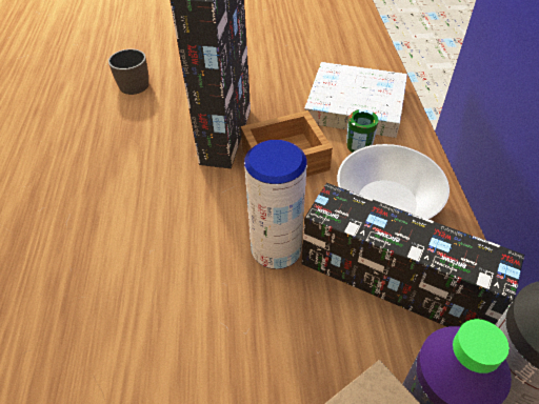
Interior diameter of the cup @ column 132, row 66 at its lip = 4.7 cm
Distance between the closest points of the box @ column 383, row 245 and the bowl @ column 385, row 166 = 0.8 cm
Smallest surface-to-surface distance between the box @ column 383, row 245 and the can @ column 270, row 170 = 0.5 cm
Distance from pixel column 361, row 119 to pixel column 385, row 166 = 7.3 cm
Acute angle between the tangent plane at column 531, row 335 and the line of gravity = 32 degrees
